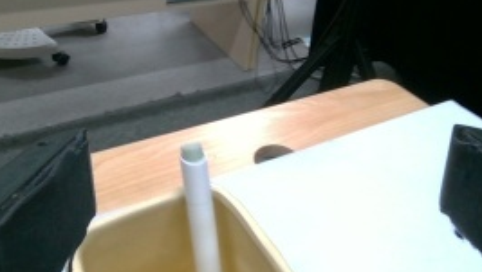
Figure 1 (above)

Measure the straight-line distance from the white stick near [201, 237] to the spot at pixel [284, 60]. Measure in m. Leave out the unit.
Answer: 1.7
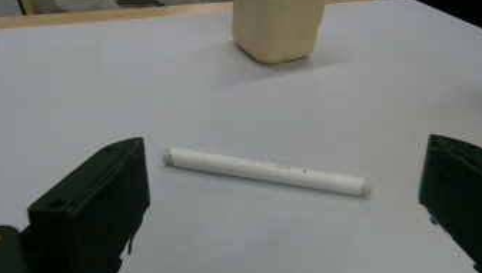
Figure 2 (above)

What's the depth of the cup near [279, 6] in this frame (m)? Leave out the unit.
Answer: 0.3
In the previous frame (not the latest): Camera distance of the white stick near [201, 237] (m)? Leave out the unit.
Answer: 0.2
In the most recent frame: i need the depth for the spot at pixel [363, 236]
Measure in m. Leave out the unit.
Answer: 0.2
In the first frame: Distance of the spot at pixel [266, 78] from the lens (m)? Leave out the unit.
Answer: 1.7
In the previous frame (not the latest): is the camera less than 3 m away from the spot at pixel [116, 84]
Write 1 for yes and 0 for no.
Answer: 1
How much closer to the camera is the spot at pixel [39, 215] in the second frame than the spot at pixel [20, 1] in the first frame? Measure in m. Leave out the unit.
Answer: 1.1
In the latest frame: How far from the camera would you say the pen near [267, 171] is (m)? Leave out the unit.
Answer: 0.2
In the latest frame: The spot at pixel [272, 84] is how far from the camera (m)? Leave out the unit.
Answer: 0.3
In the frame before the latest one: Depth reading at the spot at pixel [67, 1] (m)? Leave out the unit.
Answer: 1.2
